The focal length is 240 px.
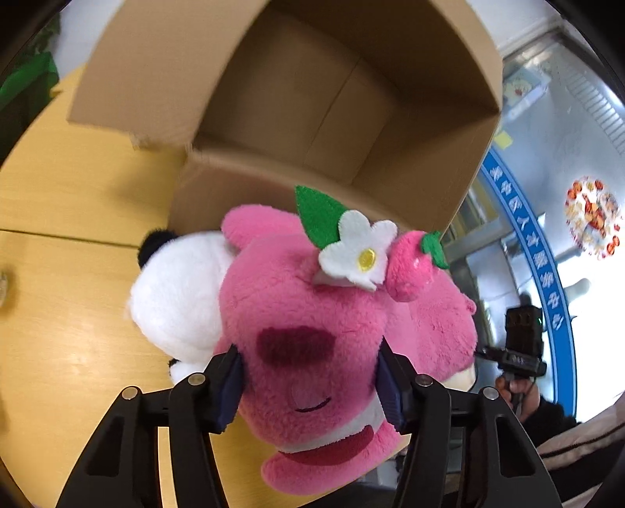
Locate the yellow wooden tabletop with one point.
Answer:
[70,313]

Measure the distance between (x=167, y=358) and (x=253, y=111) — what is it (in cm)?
46.8

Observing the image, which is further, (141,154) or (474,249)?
(474,249)

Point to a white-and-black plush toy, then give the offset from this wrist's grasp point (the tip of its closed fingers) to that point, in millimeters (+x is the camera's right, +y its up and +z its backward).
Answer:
(180,293), offset (-107, 15, -49)

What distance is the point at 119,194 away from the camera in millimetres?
257

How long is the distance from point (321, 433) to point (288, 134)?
0.540 metres

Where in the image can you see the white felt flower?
[358, 250]

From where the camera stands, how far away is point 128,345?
20.6cm

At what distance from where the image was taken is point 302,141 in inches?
19.61

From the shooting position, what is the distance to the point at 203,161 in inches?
6.87

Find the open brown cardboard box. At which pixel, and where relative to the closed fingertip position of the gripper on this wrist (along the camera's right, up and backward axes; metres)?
[332,117], offset (0.056, 0.395, -0.356)

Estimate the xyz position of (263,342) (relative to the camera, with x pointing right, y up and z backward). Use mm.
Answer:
(-20, -31, -100)

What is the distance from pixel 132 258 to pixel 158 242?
7.9 centimetres

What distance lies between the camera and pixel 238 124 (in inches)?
16.30

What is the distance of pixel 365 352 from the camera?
3.92 inches

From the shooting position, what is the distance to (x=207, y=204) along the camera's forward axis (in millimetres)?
217

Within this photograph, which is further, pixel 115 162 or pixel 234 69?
pixel 234 69

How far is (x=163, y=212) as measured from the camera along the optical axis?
11.60 inches

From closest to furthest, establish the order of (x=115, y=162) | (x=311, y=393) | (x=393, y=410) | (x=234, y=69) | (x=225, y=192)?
(x=393, y=410) < (x=311, y=393) < (x=225, y=192) < (x=115, y=162) < (x=234, y=69)

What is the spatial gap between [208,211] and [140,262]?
3.54 inches

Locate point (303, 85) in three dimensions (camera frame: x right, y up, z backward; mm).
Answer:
(-12, 401, -410)

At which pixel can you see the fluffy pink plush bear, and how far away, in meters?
[313,332], 0.100 meters
